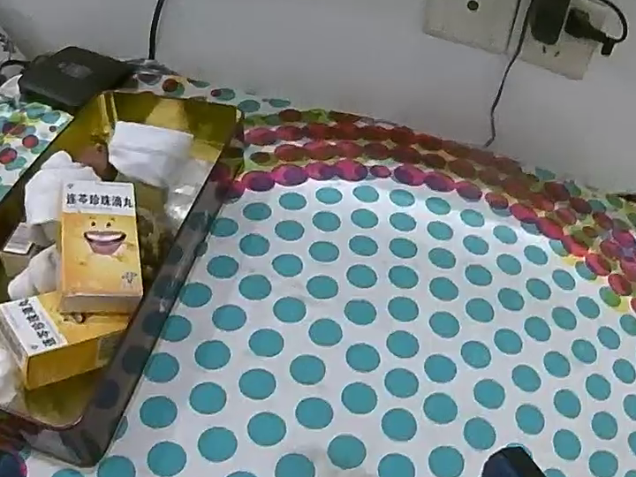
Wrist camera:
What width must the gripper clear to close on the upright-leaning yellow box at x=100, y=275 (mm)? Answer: 50 millimetres
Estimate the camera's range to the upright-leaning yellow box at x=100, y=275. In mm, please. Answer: 324 millimetres
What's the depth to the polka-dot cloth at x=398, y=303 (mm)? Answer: 410 millimetres
